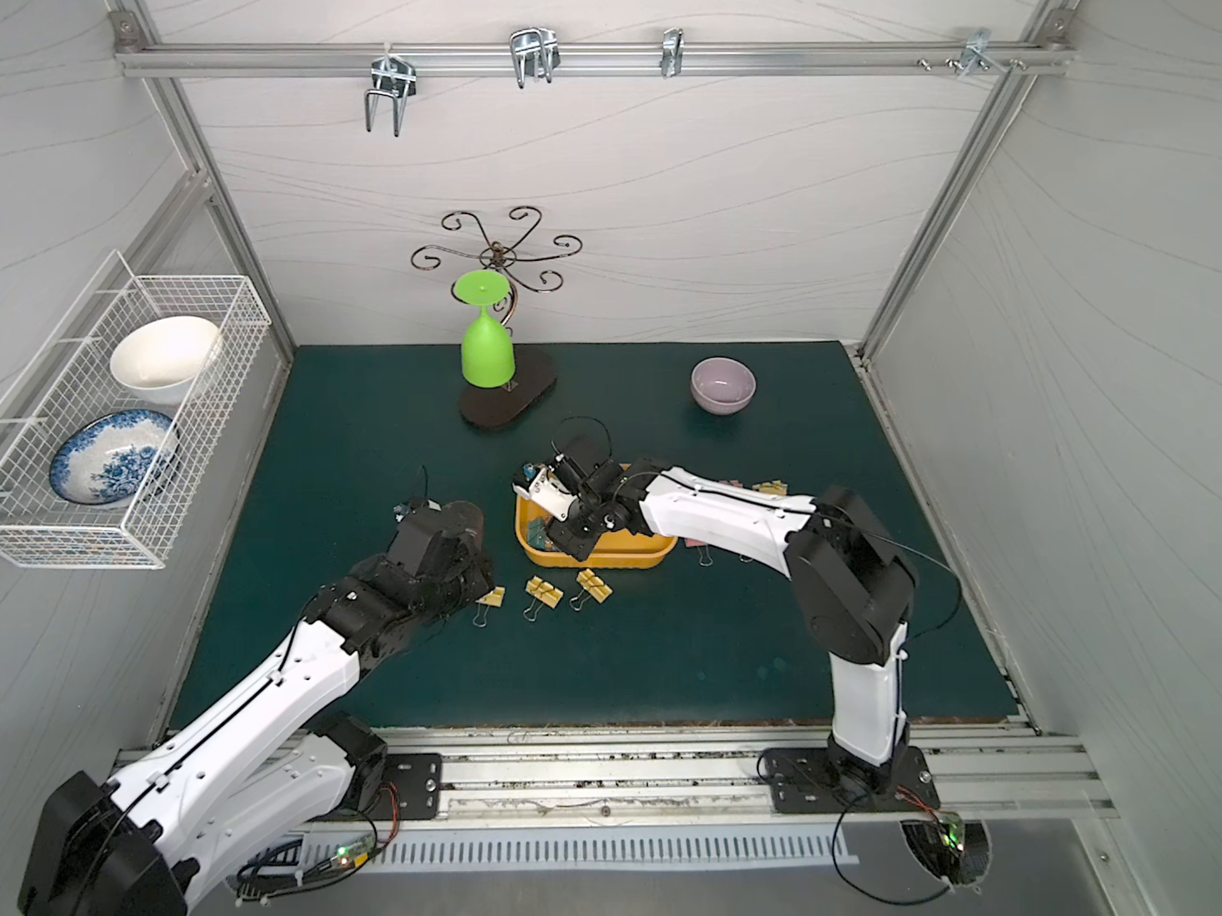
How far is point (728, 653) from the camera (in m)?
0.864
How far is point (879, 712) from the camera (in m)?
0.589
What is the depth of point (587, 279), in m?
1.171
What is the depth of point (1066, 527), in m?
0.787
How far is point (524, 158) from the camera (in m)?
0.961
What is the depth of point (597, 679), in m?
0.842
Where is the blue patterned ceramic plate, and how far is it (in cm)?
(119, 449), 66.6 cm
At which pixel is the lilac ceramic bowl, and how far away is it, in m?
(722, 386), 1.146 m
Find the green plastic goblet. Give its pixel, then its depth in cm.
(488, 352), 91.4 cm
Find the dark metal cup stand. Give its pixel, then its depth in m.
(463, 248), 0.939 m
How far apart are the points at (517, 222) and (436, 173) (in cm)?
15.4
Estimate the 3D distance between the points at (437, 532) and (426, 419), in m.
0.543
